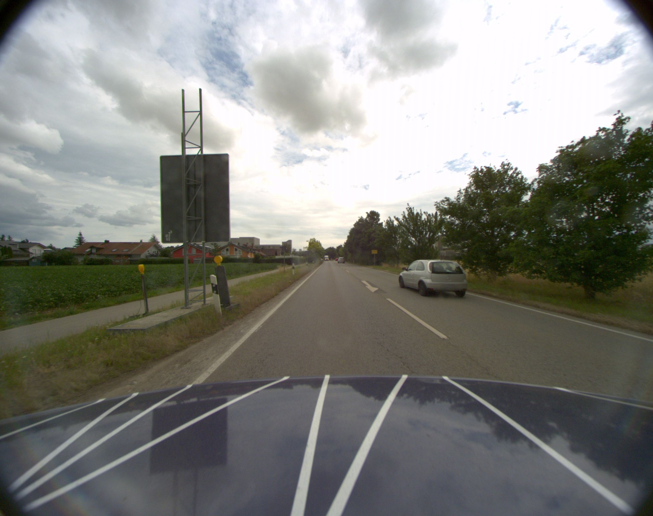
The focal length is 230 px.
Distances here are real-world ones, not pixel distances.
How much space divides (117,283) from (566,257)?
18.8 metres

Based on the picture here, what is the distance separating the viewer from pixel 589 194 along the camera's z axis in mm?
7112

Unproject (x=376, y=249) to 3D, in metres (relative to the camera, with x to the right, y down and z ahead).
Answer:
(8.51, -1.87, 39.98)

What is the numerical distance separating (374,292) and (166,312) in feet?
25.8

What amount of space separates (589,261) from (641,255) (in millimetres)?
976

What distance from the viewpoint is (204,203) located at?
21.0 ft

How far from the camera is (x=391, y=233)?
3090 cm

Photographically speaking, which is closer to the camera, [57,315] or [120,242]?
[57,315]

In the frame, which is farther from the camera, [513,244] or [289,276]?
[289,276]

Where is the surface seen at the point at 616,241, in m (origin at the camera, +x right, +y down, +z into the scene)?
(8.42, -0.55, 6.69)

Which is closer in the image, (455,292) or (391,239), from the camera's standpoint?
(455,292)

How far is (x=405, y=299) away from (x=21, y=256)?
97283mm

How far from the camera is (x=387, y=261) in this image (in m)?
40.6

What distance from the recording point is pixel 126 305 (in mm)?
9479

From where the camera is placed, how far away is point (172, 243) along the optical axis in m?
6.46

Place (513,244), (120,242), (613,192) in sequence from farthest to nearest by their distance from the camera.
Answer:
(120,242) > (513,244) > (613,192)

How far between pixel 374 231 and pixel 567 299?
1409 inches

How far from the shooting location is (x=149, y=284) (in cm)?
1233

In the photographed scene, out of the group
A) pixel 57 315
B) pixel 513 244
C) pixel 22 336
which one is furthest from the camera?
pixel 513 244

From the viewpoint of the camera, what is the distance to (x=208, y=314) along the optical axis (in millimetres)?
5620

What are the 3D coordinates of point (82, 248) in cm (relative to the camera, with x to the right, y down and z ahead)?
(-6804, -348, 6353)

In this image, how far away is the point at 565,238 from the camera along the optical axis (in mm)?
8488

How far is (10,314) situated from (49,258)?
74.8 meters
